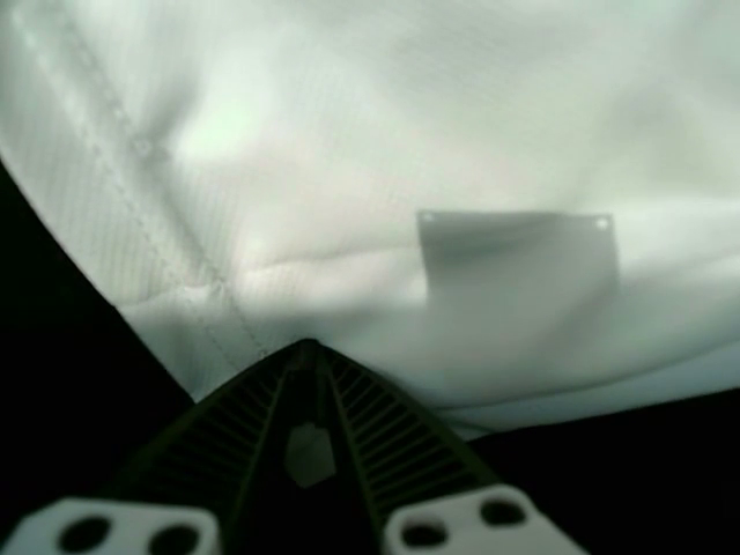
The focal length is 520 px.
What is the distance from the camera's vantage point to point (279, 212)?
147mm

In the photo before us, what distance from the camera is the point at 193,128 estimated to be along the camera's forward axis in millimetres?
139

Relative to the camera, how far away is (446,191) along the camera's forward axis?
0.484ft

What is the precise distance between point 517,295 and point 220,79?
4.09 inches

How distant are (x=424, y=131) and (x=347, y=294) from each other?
0.05 meters

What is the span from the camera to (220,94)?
0.14 metres

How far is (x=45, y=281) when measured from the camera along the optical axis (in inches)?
4.60

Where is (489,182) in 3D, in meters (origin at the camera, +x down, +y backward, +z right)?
(-0.025, -0.148, 0.037)

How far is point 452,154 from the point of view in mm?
145

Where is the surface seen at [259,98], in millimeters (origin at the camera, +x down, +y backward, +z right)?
(-44, -137, -25)

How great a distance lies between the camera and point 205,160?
140mm

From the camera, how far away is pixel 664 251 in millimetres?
156

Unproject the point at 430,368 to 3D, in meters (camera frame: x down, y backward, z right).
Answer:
(0.031, -0.165, 0.023)

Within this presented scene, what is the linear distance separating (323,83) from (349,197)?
30 mm

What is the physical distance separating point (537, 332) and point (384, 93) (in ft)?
0.28

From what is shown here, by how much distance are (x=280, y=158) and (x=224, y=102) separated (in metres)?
0.02

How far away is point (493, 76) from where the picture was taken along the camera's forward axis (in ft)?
0.46

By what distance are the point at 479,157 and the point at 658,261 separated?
2.50 inches
